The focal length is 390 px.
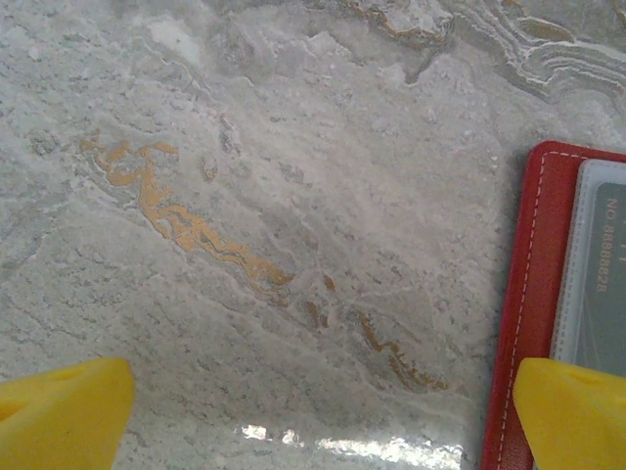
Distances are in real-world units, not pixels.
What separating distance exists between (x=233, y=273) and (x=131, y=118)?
5.3cm

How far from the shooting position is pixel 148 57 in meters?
0.109

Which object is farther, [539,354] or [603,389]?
[539,354]

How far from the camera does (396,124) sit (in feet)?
0.362

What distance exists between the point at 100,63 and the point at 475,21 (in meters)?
0.109

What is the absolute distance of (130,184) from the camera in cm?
10.9

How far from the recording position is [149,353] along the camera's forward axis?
0.109m

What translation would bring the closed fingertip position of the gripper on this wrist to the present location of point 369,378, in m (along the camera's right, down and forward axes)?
(0.014, 0.006, 0.018)

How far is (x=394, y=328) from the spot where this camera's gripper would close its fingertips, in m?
0.028

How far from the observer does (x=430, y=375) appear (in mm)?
111

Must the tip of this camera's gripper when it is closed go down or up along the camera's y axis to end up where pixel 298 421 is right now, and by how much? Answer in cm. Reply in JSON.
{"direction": "down", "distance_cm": 1.9}

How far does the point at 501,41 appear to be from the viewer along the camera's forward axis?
0.111 metres

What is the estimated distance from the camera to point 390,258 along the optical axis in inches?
4.35

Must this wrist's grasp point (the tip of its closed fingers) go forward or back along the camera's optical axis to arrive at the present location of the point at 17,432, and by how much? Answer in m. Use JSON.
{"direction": "back", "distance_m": 0.033}

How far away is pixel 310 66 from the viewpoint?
11.0 cm

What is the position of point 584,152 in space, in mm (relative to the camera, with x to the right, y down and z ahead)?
(74, -23, 105)

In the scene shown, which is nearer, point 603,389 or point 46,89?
point 603,389

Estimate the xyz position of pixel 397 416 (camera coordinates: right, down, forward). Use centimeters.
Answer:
(2.3, 5.2, 11.1)

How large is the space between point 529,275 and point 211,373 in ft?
0.306

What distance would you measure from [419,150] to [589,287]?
0.194 ft

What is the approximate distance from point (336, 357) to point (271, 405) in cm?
2.3

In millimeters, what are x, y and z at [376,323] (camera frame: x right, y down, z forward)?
(17, 25, 110)

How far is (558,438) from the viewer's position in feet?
0.255

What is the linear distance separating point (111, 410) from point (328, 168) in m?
0.080
